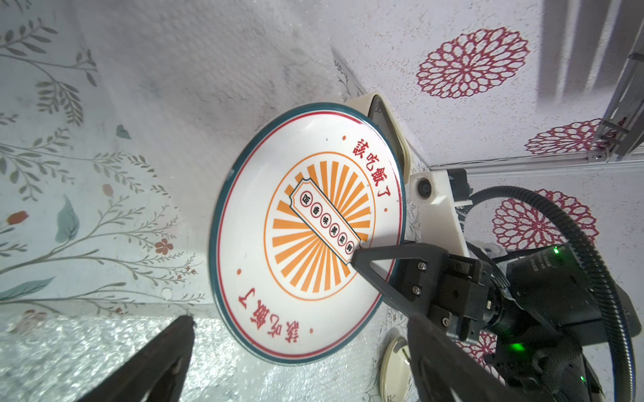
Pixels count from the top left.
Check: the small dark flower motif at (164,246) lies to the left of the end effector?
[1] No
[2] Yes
[2] Yes
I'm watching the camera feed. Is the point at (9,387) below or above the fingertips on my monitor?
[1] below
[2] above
[1] below
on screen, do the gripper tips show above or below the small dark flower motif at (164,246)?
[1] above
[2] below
[2] below
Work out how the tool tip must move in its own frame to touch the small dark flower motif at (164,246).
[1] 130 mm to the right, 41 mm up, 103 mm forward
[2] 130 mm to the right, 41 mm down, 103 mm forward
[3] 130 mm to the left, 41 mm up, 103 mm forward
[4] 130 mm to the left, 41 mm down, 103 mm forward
[4] 130 mm to the left, 41 mm down, 103 mm forward
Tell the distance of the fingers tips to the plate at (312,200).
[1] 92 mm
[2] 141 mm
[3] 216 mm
[1] 92 mm
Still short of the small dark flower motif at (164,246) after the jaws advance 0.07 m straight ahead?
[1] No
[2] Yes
[2] Yes
